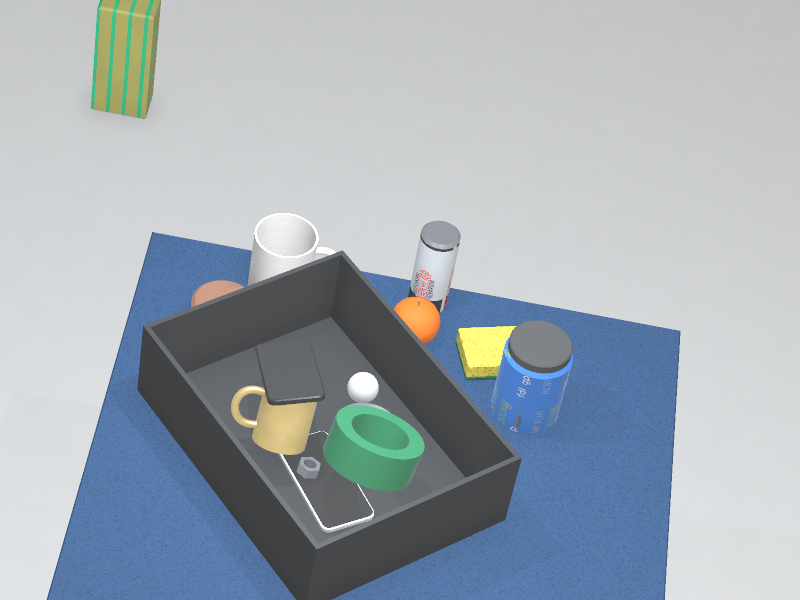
<question>How much does the can at (435, 263) measure along its longest side in feet?</question>
<answer>0.4 feet</answer>
<question>How far is the mug at (276, 423) from me, looking through this camera in feet?</question>
<answer>9.9 feet</answer>
<question>How far is the can at (435, 263) from me, looking through this camera in feet?</question>
<answer>10.5 feet</answer>
<question>Check whether the ball at (362, 387) measures more than 0.06 feet from side to side.</question>
<answer>Yes</answer>
<question>How far would I have to move to get from the ball at (362, 387) to the mug at (276, 423) in a straight line in feet?</question>
<answer>0.4 feet</answer>
<question>What depth does the camera see the phone at (289, 372) at in feet?</question>
<answer>9.9 feet</answer>
<question>Planning a pinch grasp: is the can at (435, 263) narrower than the 0.077 feet finger gap?</question>
<answer>No</answer>
